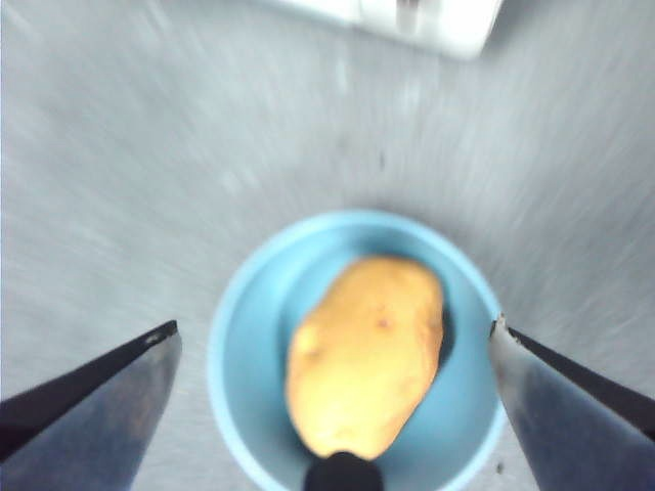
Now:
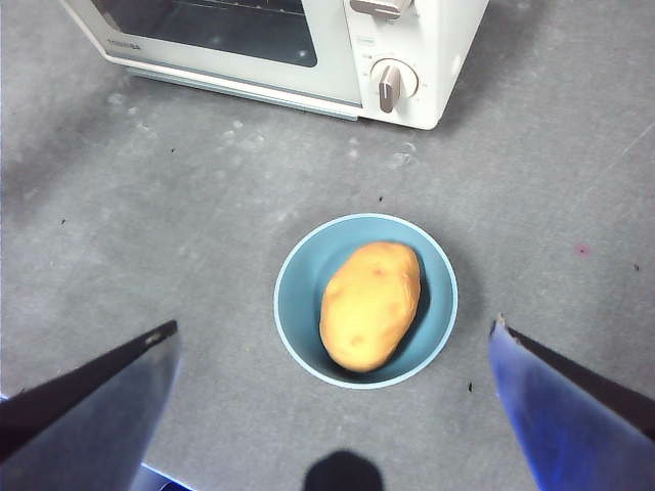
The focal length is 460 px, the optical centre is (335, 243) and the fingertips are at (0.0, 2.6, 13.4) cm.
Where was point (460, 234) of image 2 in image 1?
[501, 230]
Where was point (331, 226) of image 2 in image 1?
[310, 233]
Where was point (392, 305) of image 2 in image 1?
[403, 381]
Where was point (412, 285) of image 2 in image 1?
[434, 340]
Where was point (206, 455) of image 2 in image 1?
out of view
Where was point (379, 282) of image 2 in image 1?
[384, 343]
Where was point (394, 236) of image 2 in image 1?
[407, 248]
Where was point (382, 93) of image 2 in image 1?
out of view
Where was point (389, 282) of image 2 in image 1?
[400, 343]
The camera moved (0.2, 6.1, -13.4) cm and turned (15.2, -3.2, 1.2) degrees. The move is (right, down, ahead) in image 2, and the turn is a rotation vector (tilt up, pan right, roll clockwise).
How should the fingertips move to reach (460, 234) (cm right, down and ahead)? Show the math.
Match in image 1: (501, 230)
Lens distortion: small
With the camera's turn undone = (501, 230) rotated by (-15.2, 3.2, -1.2) degrees = (537, 351)
Disparity in y = 351 − 234 = 117 px
Pixels from centre = 351 − 243 = 108 px
Depth = (focal length × move down − pixels from centre × move ahead) ÷ disparity = (460 × 6.1 − 108 × (-13.4)) ÷ 117 = (2806 − (-1447.2)) ÷ 117 = 4253.2 ÷ 117 = 36.4 cm
Right of the camera = (x − centre x) × depth ÷ focal length = (460 − 335) × 36.4 ÷ 460 = 9.9 cm
Down from the camera = (y − centre y) × depth ÷ focal length = (234 − 243) × 36.4 ÷ 460 = -0.7 cm
From the fingertips = (right, down, depth) − fingertips = (9.9, -0.7, 36.4) − (0.0, 2.6, 13.4) = (9.9, -3.3, 23.0) cm
If I closed now, would that point be between the fingertips? no
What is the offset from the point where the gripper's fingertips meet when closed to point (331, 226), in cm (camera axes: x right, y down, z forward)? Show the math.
Match in image 1: (310, 233)
Lens distortion: small
With the camera's turn undone = (310, 233) rotated by (-15.2, 3.2, -1.2) degrees = (337, 358)
Disparity in y = 358 − 226 = 132 px
Pixels from centre = 358 − 243 = 115 px
Depth = (focal length × move down − pixels from centre × move ahead) ÷ disparity = (460 × 6.1 − 115 × (-13.4)) ÷ 132 = (2806 − (-1541)) ÷ 132 = 4347 ÷ 132 = 32.9 cm
Right of the camera = (x − centre x) × depth ÷ focal length = (331 − 335) × 32.9 ÷ 460 = -0.3 cm
Down from the camera = (y − centre y) × depth ÷ focal length = (226 − 243) × 32.9 ÷ 460 = -1.2 cm
From the fingertips = (right, down, depth) − fingertips = (-0.3, -1.2, 32.9) − (0.0, 2.6, 13.4) = (-0.3, -3.8, 19.5) cm
If I closed now, would that point be between the fingertips? no
